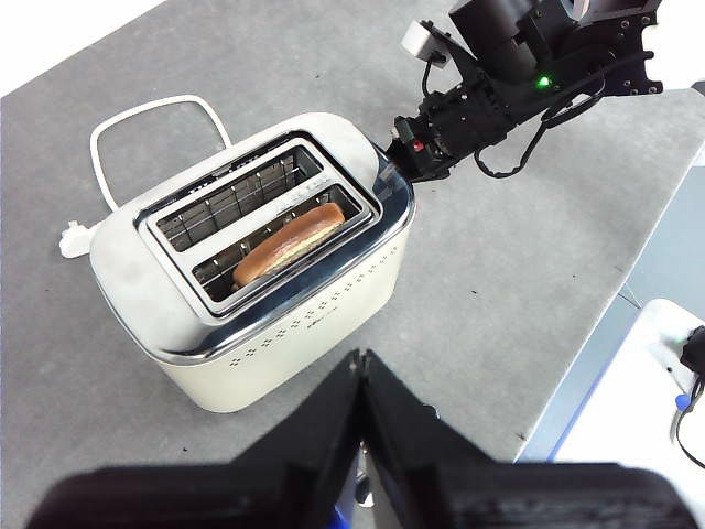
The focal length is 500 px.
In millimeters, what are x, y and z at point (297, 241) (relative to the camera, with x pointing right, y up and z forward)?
(-48, 18, 382)

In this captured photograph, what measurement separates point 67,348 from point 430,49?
1.515 ft

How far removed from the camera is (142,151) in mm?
646

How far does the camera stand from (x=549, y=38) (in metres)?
0.381

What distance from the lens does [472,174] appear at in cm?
66.3

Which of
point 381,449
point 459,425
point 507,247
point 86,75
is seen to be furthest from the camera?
point 86,75

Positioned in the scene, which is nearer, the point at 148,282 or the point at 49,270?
the point at 148,282

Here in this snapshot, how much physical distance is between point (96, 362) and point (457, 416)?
0.374 metres

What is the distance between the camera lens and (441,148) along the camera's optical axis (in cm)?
45.6

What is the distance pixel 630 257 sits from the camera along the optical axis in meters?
0.617

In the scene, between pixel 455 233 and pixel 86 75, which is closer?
pixel 455 233

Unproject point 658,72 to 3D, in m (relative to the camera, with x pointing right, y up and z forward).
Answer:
(0.214, 0.139, 0.361)

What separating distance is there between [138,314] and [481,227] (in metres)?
0.418

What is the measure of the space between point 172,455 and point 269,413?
3.79 inches

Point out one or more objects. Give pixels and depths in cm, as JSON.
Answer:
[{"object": "toaster", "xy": [253, 309], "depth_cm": 35.9}]

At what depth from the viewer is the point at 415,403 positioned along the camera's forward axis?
0.323 ft

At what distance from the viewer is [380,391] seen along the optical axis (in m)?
0.104

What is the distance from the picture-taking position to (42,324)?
0.531 metres
